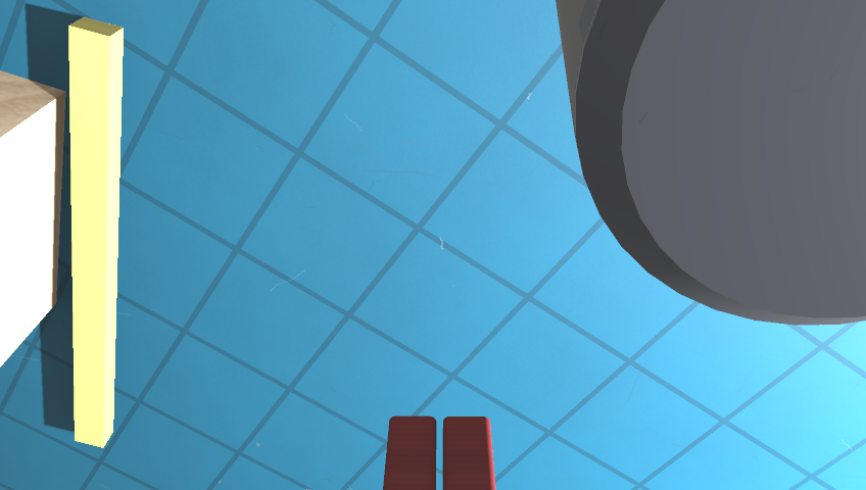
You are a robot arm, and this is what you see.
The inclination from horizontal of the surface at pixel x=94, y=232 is 0°.
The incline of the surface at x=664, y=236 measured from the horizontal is 0°.
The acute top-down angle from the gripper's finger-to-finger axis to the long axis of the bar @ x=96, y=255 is 76°.
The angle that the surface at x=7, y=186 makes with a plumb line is 0°.
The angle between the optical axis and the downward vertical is 32°.
